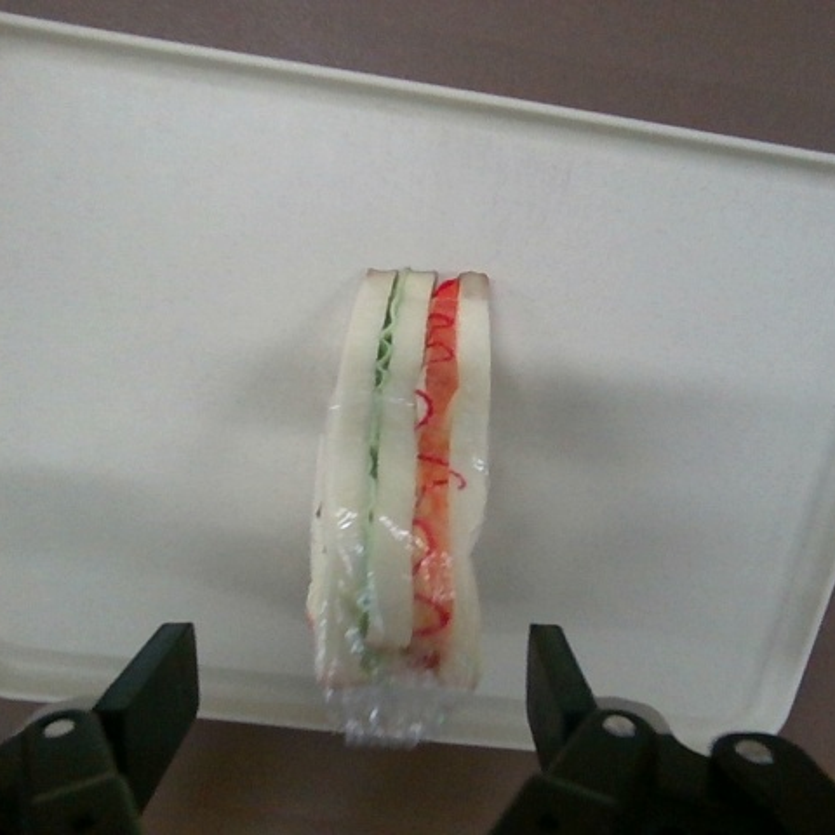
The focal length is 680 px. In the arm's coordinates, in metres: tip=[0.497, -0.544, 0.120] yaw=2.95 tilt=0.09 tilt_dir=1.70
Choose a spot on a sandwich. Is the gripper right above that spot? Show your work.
Sandwich: at (399, 489)
Going straight down, the gripper lands at: (369, 600)
Error right in the picture ≈ 0.008 m
Error up in the picture ≈ 0.027 m
Picture right, in the arm's axes = (cos(yaw), sin(yaw)) = (cos(2.95), sin(2.95)) = (-0.982, 0.190)
Picture up, in the arm's axes = (-sin(yaw), cos(yaw)) = (-0.190, -0.982)
Move = error right × picture right + error up × picture up = 0.008 × (-0.982, 0.190) + 0.027 × (-0.190, -0.982) = (-0.013, -0.025) m
Goal = tip + move = (0.497, -0.544) + (-0.013, -0.025) = (0.484, -0.569) m
Length of the move = √((-0.013)² + (-0.025)²) = 0.028 m
Lined up (within 0.02 m)? 0.028 ≥ 0.02, so no
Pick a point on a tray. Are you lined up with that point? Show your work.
Tray: at (119, 348)
Going straight down, the gripper lands at: (369, 600)
Error right in the picture ≈ -0.096 m
Error up in the picture ≈ 0.058 m
Picture right, in the arm's axes = (cos(yaw), sin(yaw)) = (cos(2.95), sin(2.95)) = (-0.982, 0.190)
Picture up, in the arm's axes = (-sin(yaw), cos(yaw)) = (-0.190, -0.982)
Move = error right × picture right + error up × picture up = -0.096 × (-0.982, 0.190) + 0.058 × (-0.190, -0.982) = (0.083, -0.075) m
Goal = tip + move = (0.497, -0.544) + (0.083, -0.075) = (0.580, -0.619) m
Length of the move = √(0.083² + (-0.075)²) = 0.112 m
Lined up (within 0.02 m)? 0.112 ≥ 0.02, so no
